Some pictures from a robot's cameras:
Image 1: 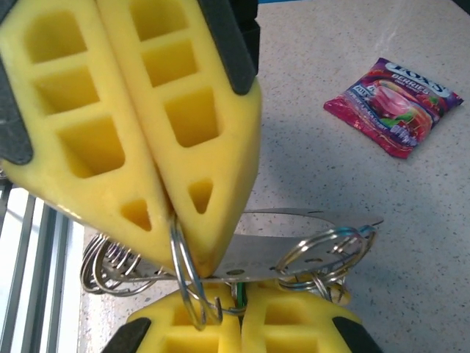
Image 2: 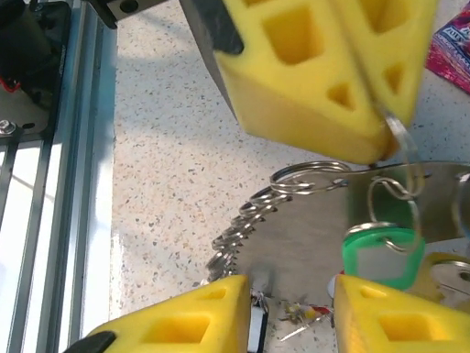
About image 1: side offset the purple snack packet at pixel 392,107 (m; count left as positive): -0.205
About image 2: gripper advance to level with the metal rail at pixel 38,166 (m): 0.211
